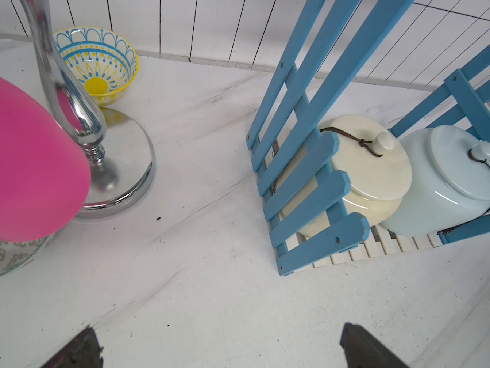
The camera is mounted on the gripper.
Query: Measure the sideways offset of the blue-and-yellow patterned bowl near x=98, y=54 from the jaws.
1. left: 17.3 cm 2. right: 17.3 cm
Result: 1
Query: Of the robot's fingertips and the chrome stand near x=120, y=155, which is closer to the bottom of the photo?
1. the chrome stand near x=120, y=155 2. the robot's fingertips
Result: 2
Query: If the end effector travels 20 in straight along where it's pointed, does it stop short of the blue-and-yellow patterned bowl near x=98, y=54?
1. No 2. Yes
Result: 1
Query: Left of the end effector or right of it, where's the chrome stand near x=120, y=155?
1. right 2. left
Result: 2
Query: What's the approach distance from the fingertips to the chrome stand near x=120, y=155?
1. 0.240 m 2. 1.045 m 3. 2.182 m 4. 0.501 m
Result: 1
